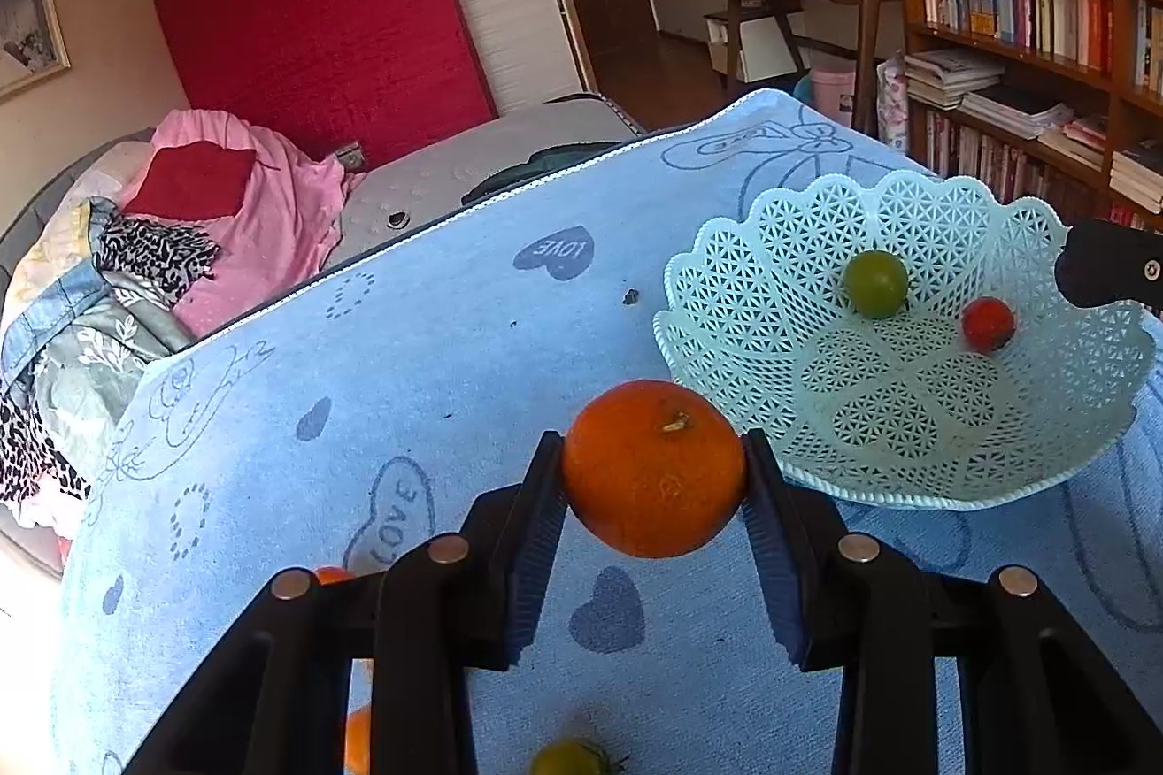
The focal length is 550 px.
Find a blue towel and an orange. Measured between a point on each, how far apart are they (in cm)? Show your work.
Blue towel: at (447, 342), depth ~ 34.9 cm
Orange: at (655, 468), depth ~ 9.8 cm
Gap across the image ~ 13.9 cm
Depth gap = 34.9 - 9.8 = 25.1 cm
Distance = sqrt(gap across the image**2 + depth gap**2) = sqrt(13.9**2 + 25.1**2) = 28.7 cm
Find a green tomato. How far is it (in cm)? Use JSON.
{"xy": [876, 282], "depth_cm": 25.6}
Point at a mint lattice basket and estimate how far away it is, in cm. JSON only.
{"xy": [907, 422], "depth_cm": 21.3}
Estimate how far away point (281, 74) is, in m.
2.325
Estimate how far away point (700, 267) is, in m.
0.262
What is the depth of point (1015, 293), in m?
0.237
